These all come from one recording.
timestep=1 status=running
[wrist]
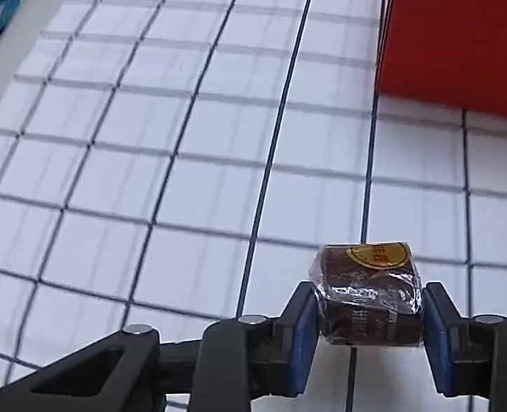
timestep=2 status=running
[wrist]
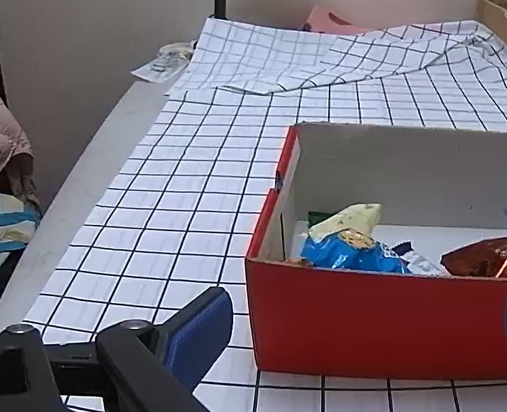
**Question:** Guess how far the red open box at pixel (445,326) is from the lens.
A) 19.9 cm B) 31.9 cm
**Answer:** B)

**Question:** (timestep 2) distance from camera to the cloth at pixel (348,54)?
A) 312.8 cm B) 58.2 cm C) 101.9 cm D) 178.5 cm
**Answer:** C)

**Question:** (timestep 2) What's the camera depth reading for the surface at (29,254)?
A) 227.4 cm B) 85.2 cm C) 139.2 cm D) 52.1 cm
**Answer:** D)

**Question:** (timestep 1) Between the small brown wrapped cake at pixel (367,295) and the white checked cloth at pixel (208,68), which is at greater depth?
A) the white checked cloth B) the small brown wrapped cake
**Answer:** A)

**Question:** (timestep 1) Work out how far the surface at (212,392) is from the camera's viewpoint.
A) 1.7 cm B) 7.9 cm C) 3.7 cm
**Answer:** B)

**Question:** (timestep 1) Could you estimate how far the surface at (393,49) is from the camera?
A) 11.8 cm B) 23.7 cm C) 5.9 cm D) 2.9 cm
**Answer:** B)

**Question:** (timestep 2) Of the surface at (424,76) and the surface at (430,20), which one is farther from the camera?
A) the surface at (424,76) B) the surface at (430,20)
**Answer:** B)

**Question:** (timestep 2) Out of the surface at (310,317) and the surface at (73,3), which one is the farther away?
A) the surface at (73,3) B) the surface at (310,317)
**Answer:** A)

